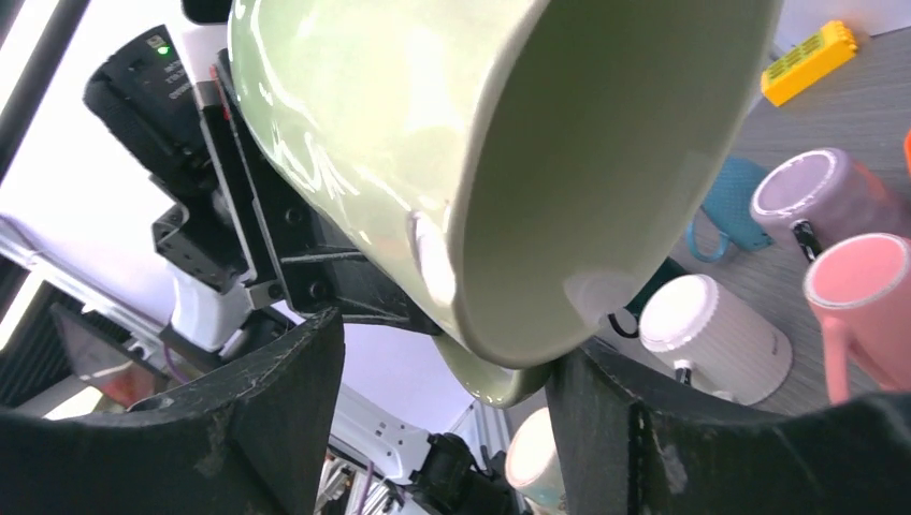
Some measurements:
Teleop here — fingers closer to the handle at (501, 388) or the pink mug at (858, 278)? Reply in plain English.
The jaws are nearer to one of the handle at (501, 388) and the pink mug at (858, 278), namely the handle.
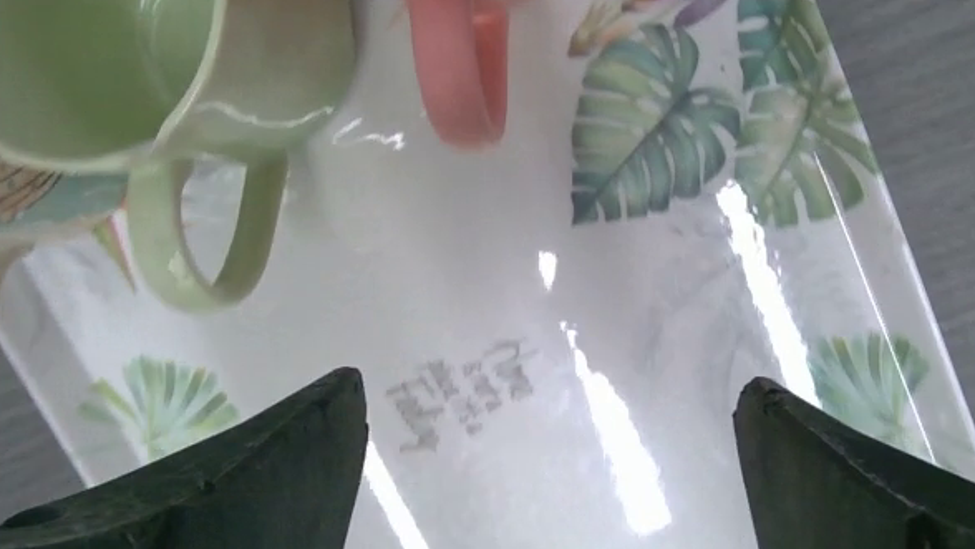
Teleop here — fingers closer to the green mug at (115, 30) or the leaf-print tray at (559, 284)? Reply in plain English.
The jaws are nearer to one of the green mug at (115, 30) and the leaf-print tray at (559, 284), namely the leaf-print tray.
